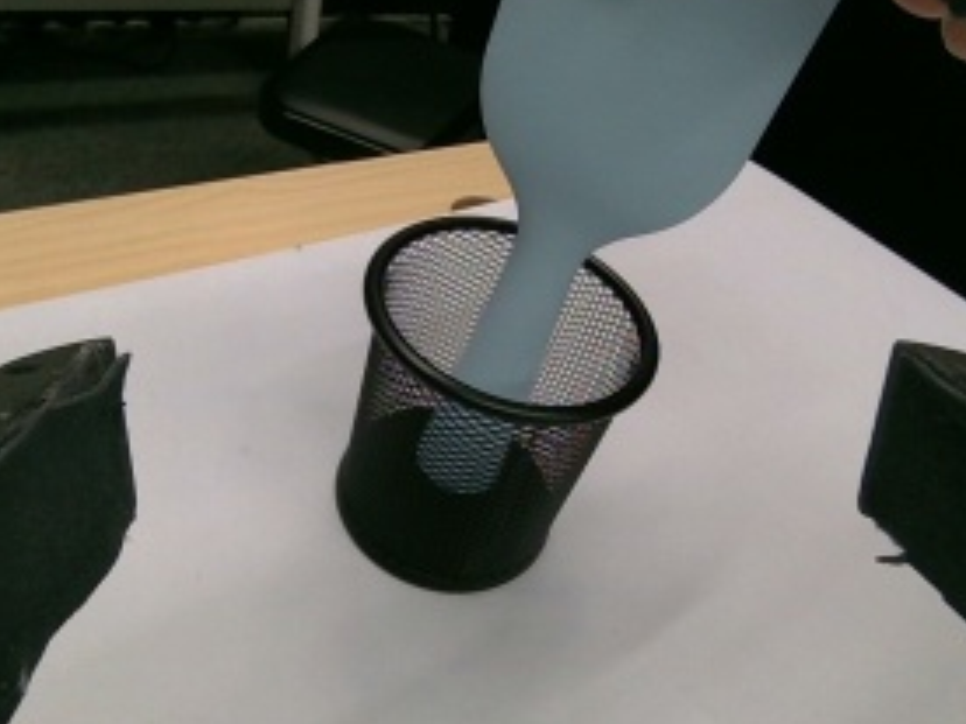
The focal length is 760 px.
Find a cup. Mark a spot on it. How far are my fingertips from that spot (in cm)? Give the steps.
Where the fingertips would meet: at (516, 381), depth ≈ 11.2 cm
Cup: at (456, 536), depth ≈ 24.4 cm
Ahead = object depth - fingertip depth = 24.4 - 11.2 = 13.2 cm
Right of the fingertips ≈ -0.7 cm
Down from the fingertips ≈ 5.2 cm
Distance = √(ahead² + right² + down²) = √(13.2² + (-0.7)² + 5.2²) = 14.2 cm
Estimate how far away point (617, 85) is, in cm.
17.5
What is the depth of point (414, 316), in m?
0.258
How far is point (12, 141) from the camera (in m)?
1.500
